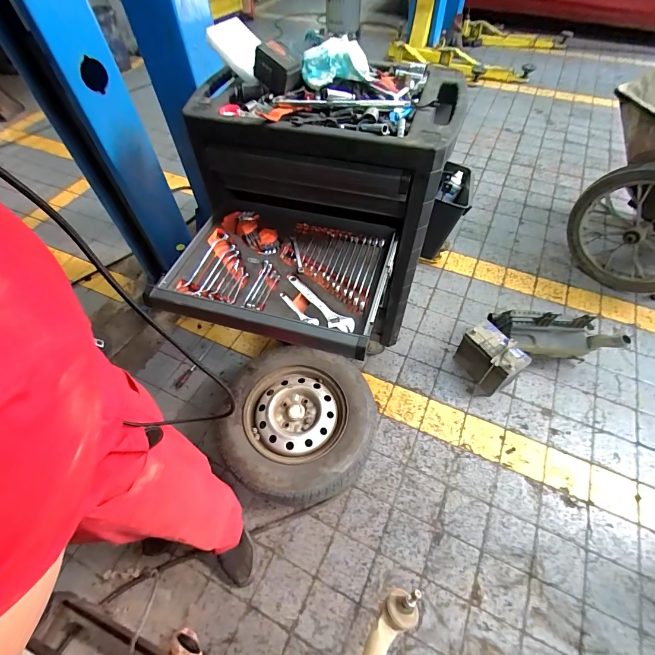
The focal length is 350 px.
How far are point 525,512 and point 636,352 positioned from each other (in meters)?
0.96

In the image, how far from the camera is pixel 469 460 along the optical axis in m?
1.33

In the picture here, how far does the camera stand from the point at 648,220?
161.3cm

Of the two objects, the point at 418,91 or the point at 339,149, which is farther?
the point at 418,91

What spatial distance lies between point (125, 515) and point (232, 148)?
2.875 ft

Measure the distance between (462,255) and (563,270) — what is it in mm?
559

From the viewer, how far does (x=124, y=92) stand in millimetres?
1190

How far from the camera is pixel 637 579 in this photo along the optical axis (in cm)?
110.0

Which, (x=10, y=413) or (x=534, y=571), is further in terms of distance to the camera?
(x=534, y=571)

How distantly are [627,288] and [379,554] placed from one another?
1744 mm

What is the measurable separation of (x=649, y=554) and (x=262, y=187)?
5.571ft

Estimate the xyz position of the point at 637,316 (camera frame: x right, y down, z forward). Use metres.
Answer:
(1.500, -0.050, 1.715)

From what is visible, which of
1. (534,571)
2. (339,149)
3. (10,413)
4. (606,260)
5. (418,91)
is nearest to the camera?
(10,413)

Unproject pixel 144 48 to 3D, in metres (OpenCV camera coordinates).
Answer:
(-0.729, -1.104, 1.414)

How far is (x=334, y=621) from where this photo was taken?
1047mm

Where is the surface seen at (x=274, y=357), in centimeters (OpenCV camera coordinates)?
(-22.0, 12.6, 143.4)

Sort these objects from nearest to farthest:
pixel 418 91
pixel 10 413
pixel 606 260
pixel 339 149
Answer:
1. pixel 10 413
2. pixel 339 149
3. pixel 418 91
4. pixel 606 260

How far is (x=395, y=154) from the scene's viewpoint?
0.84 m

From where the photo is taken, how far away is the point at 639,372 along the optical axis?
5.046ft

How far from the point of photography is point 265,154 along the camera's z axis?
0.93m

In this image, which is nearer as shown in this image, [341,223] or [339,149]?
[339,149]

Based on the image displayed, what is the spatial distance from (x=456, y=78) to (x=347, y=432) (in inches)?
44.36

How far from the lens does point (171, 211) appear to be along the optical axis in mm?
1522
